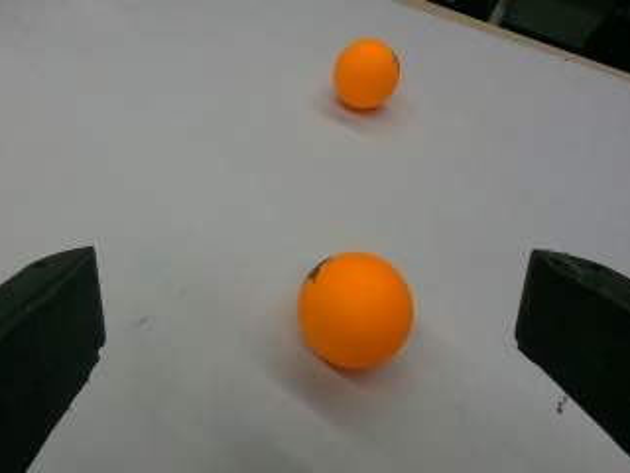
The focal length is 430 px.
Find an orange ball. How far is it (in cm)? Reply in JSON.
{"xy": [355, 296], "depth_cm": 13.6}
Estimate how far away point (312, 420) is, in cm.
14.6
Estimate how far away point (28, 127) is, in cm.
23.1
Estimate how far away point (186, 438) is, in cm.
13.8
